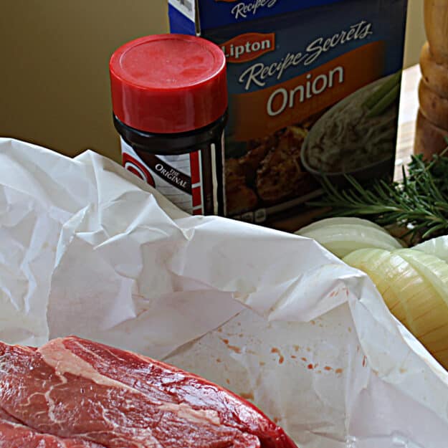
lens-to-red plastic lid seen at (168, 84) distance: 0.562m.
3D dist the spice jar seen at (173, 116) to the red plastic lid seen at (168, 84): 0.014m.
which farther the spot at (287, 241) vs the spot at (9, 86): The spot at (9, 86).
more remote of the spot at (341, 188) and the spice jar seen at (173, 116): The spot at (341, 188).
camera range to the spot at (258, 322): 0.592m.
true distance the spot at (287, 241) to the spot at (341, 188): 0.131m.
